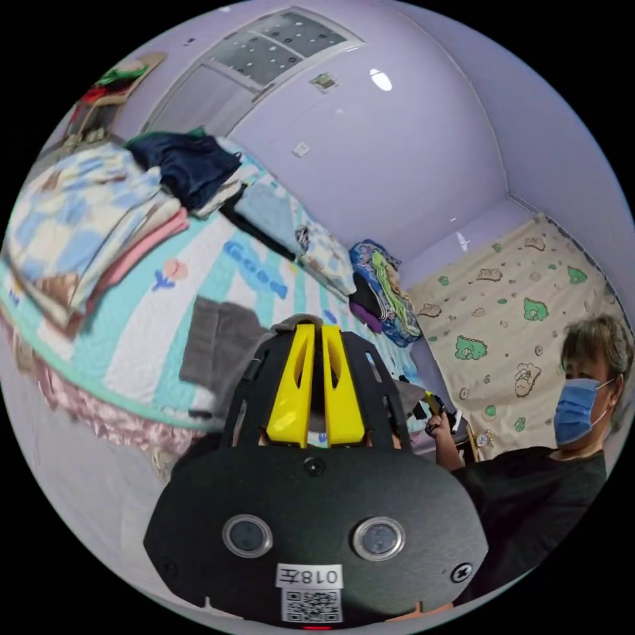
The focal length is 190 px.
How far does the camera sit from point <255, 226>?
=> 75.3 cm from the camera.
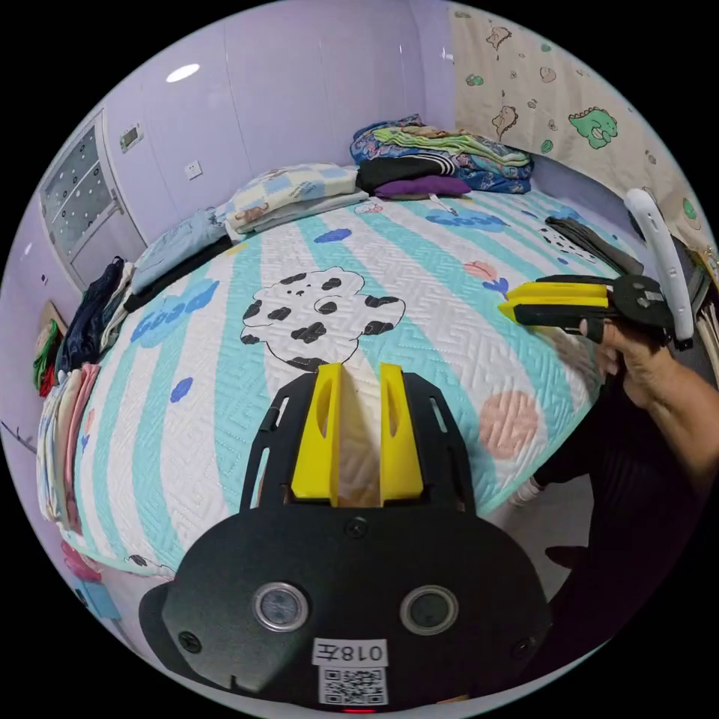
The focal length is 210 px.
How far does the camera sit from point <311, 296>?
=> 34.1 cm from the camera.
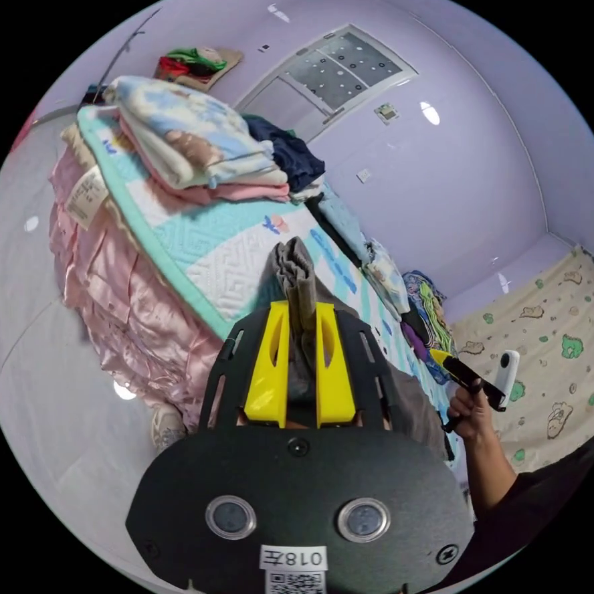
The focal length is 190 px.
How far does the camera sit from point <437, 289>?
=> 218.0 cm from the camera.
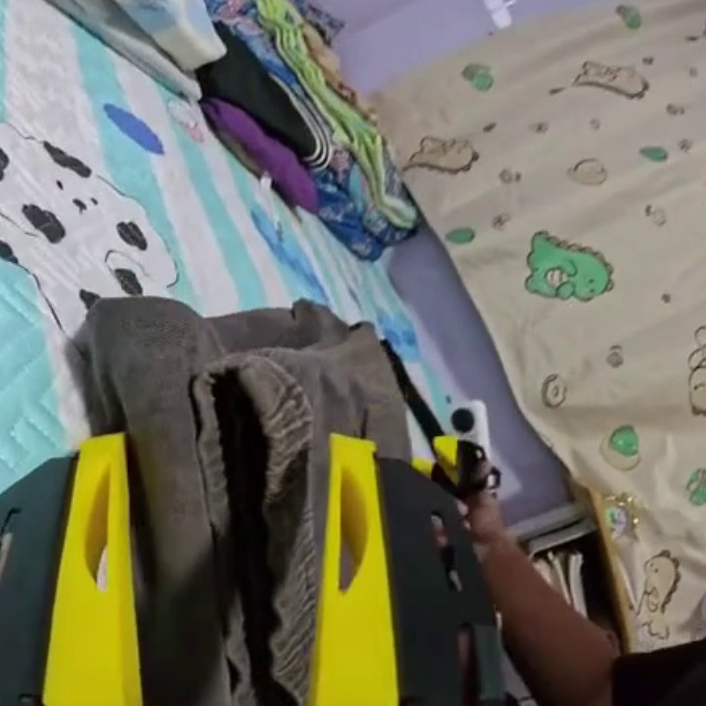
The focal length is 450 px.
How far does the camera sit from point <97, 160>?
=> 37.2 cm from the camera.
